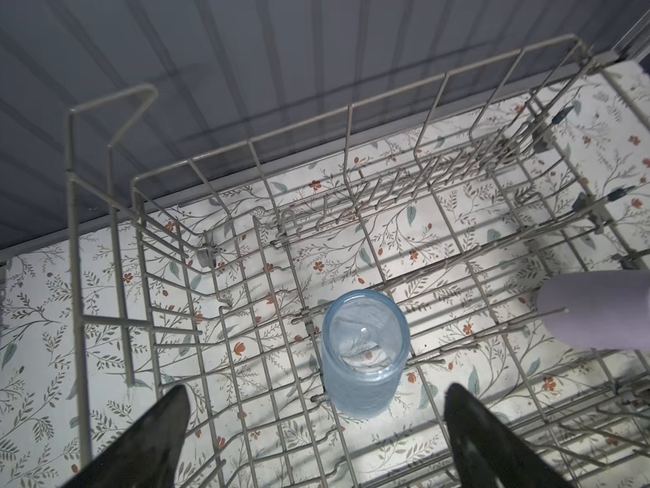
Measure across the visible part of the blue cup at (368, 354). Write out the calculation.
Actual size ≈ 6.0 cm
Edges: (323, 351), (407, 357)
Apparent size = √((407 - 323)² + (357 - 351)²) = 84 px
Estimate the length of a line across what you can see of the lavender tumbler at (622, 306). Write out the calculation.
Actual size ≈ 6.8 cm
Edges: (621, 348), (623, 270)
Apparent size = √((623 - 621)² + (348 - 270)²) = 78 px
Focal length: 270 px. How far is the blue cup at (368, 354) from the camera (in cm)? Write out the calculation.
Distance = focal length · actual size / apparent size = 270 · 6.0 / 84 = 19.3 cm
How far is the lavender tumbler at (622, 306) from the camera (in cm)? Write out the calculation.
Distance = focal length · actual size / apparent size = 270 · 6.8 / 78 = 23.5 cm
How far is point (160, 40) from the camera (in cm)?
27.5
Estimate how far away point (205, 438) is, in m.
0.340
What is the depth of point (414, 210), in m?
0.420
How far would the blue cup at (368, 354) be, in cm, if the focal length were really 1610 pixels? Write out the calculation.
Distance = focal length · actual size / apparent size = 1610 · 6.0 / 84 = 115.0 cm
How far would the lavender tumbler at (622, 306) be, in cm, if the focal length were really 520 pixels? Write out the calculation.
Distance = focal length · actual size / apparent size = 520 · 6.8 / 78 = 45.3 cm
